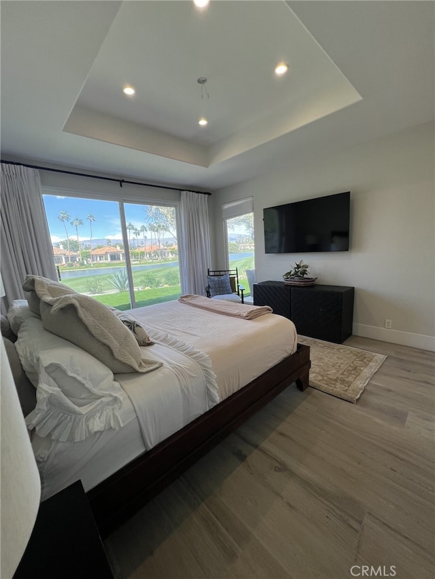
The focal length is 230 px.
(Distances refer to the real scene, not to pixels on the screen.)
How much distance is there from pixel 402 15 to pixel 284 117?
142cm

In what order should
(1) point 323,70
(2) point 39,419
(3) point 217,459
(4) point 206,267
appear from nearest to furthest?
1. (2) point 39,419
2. (3) point 217,459
3. (1) point 323,70
4. (4) point 206,267

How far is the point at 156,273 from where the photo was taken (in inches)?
178

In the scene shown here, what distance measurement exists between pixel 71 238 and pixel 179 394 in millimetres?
3324

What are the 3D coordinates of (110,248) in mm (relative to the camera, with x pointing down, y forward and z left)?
(-686, 3914, 1802)

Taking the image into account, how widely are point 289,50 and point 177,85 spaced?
107 centimetres

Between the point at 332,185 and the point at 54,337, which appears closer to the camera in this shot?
the point at 54,337

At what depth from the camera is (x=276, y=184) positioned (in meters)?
4.06

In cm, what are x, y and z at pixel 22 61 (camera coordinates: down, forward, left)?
(-155, 157, 132)

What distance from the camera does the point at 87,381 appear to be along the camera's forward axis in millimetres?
1039

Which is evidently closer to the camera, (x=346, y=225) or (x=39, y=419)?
(x=39, y=419)

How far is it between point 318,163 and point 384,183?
98 centimetres

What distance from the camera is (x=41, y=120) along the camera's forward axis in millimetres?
2240

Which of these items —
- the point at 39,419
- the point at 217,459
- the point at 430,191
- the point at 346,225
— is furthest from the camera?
the point at 346,225

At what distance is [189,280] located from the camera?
479 centimetres

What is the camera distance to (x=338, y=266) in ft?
11.5

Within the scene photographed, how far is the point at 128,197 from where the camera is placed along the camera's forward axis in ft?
13.2

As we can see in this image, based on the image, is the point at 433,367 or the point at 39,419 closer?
the point at 39,419

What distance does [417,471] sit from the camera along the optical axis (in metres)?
1.42

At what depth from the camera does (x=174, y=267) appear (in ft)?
15.6

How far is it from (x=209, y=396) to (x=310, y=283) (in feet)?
8.94

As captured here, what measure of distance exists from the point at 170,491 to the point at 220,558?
0.43m

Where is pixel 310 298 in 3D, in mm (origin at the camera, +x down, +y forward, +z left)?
(127, 3338, -1332)
